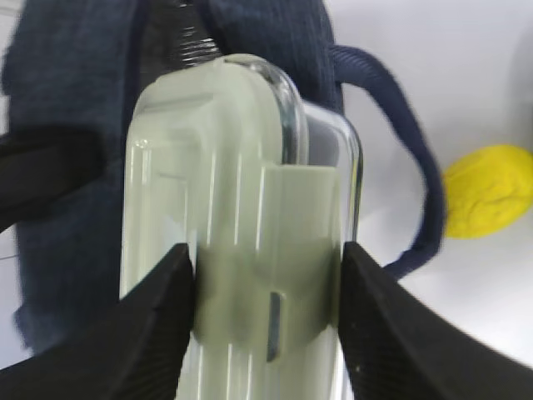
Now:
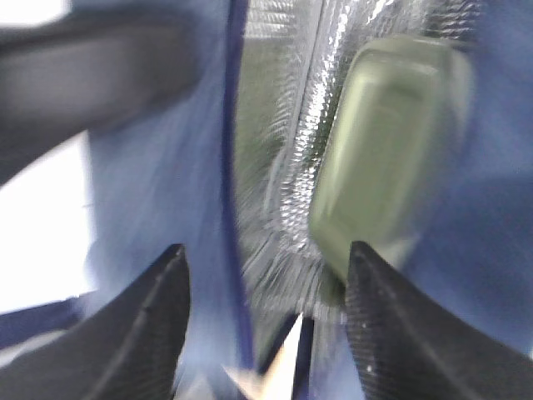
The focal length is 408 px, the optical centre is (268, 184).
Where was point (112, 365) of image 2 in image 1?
on the gripper
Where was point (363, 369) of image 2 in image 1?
on the gripper
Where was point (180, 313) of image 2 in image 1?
on the gripper
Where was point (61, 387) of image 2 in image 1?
on the gripper
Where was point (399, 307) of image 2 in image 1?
on the gripper
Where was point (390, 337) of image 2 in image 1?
on the gripper
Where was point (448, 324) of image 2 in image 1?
on the gripper
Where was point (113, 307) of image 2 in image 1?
on the gripper
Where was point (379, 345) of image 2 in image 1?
on the gripper
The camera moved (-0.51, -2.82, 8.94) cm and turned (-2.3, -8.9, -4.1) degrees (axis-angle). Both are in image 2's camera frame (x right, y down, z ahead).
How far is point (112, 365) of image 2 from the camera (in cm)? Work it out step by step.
In image 1: it moves with the camera, so can't triangulate
Depth ≈ 6.5 cm
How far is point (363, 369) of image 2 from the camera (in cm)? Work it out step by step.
In image 1: it moves with the camera, so can't triangulate
Depth ≈ 10.3 cm
